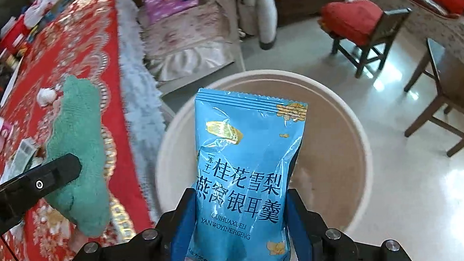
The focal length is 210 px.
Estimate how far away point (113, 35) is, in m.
0.375
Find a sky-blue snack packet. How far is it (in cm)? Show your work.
Position in the image: (248, 172)
Opposite edges: (194, 185), (285, 195)
Size in pixels = √((285 - 194)² + (195 - 185)²) = 92 px
Actual size ≈ 5.1 cm
Distance from the camera = focal length · actual size / size in pixels = 210 · 5.1 / 92 = 11.6 cm
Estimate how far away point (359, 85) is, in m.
1.057
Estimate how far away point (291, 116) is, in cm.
12.1
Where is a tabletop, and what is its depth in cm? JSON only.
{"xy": [77, 37], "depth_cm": 42.8}
